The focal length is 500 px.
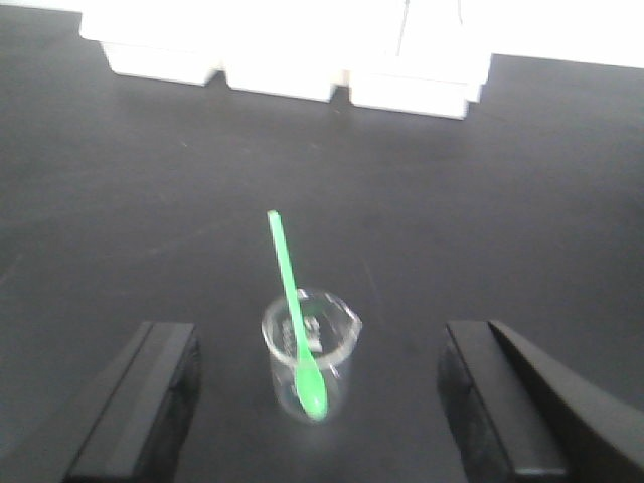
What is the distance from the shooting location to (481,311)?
13.67 inches

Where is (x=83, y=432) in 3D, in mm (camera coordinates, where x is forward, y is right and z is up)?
(75, -36, -31)

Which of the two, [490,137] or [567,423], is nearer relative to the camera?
[567,423]

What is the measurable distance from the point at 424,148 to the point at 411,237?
0.466 feet

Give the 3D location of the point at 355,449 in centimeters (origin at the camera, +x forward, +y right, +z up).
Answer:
(27.2, 1.9, -12.2)

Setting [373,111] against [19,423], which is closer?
[19,423]

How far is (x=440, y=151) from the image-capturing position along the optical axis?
505 millimetres

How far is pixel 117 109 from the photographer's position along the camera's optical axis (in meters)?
0.569

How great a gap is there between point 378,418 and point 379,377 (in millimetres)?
26

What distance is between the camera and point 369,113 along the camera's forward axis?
56.7cm

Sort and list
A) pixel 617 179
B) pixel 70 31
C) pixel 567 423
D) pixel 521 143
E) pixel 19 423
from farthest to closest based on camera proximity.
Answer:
pixel 70 31
pixel 521 143
pixel 617 179
pixel 19 423
pixel 567 423

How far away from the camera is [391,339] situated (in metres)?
0.328

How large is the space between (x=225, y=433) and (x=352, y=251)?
0.167 meters

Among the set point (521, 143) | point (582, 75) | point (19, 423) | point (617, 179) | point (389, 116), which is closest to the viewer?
point (19, 423)

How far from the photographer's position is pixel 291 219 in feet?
1.382

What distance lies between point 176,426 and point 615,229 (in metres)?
0.421

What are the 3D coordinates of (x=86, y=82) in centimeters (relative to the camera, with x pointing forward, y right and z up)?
(62.3, -29.2, 17.9)

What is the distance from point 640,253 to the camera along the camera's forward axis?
1.292ft

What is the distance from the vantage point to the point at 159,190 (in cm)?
45.1

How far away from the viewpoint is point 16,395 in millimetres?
295

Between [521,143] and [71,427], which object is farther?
[521,143]

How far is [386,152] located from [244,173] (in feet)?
0.476

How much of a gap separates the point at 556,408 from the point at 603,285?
336mm
